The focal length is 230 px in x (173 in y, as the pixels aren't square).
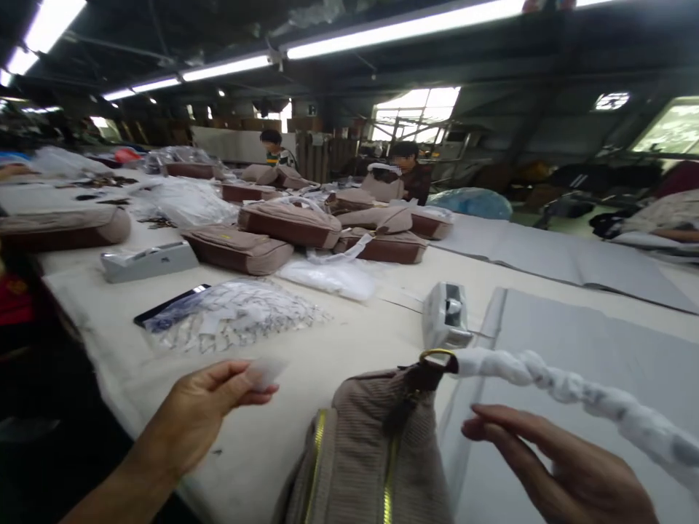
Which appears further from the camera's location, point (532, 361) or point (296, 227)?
point (296, 227)

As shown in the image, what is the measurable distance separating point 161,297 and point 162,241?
48.8 centimetres

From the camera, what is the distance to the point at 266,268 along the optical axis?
65.7 centimetres

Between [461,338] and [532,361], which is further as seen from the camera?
[461,338]

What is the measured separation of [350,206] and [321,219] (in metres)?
0.24

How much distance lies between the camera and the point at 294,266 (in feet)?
2.30

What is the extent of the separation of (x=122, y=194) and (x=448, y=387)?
204.4 cm

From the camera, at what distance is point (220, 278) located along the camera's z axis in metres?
0.63

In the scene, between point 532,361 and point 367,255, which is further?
point 367,255

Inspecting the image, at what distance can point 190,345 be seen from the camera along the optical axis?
41.8 centimetres

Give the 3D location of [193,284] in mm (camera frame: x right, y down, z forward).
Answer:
(-424, 79, 586)

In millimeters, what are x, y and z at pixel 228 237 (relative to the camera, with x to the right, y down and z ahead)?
(-358, -97, 647)

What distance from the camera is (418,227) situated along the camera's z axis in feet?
3.30

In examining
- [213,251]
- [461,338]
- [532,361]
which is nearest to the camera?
[532,361]

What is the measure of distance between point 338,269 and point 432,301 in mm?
286

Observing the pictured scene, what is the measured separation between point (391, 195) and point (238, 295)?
57.19 inches

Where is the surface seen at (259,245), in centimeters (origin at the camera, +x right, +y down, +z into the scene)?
(-26.3, -6.4, 64.1)

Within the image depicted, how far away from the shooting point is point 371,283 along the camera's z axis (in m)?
0.66

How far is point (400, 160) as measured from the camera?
173.6 centimetres

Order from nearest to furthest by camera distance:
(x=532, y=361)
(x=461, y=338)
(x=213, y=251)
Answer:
(x=532, y=361)
(x=461, y=338)
(x=213, y=251)

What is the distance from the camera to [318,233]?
0.73m

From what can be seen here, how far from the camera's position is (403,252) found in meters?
0.79

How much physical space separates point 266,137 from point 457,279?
2.34 m
